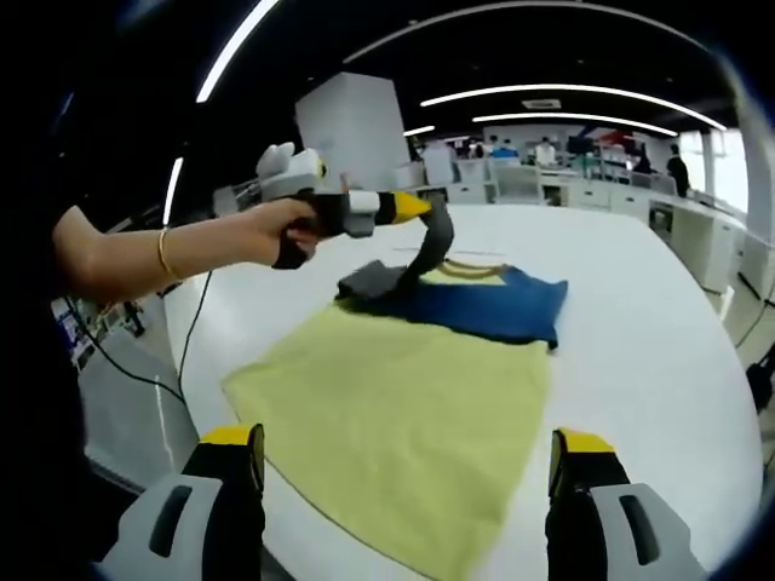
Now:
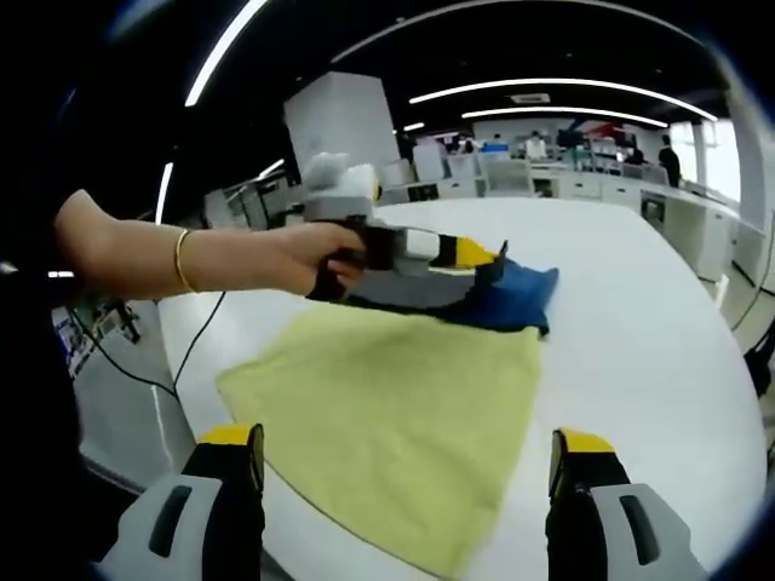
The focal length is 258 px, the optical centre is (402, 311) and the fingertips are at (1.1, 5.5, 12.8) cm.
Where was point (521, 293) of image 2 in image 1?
[529, 304]
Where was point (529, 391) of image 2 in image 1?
[538, 404]
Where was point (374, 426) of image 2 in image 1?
[379, 431]
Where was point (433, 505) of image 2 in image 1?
[438, 510]
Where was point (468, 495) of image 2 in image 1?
[473, 502]
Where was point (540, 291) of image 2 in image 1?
[549, 303]
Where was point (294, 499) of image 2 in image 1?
[299, 501]
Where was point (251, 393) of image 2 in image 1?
[256, 395]
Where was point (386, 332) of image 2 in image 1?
[394, 339]
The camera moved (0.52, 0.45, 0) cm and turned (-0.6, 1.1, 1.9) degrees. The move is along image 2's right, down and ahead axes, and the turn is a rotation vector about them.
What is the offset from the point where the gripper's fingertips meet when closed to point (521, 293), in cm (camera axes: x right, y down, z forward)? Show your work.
Match in image 1: (529, 304)
Lens distortion: small
With the camera's turn undone = (529, 304) rotated by (0.6, -1.1, -1.9) degrees = (523, 297)
Parallax in y = 297 − 293 = 4 px, too small to triangulate
Depth by eye ≈ 30.7 cm
Right of the camera ≈ 15.3 cm
Down from the camera ≈ -2.4 cm
Offset = (right, down, depth) − fingertips = (15.3, -2.4, 30.7) − (1.1, 5.5, 12.8) = (14.2, -7.9, 17.9) cm
Would closing now pinch that exact spot? no
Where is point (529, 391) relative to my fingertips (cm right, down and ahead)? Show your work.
Match in image 1: (538, 404)
Lens distortion: too large to triangulate
Depth by eye ≈ 19.2 cm
Right of the camera ≈ 10.8 cm
Down from the camera ≈ 6.8 cm
Offset = (right, down, depth) − fingertips = (10.8, 6.8, 19.2) − (1.1, 5.5, 12.8) = (9.7, 1.3, 6.4) cm
Would closing now pinch that exact spot? no
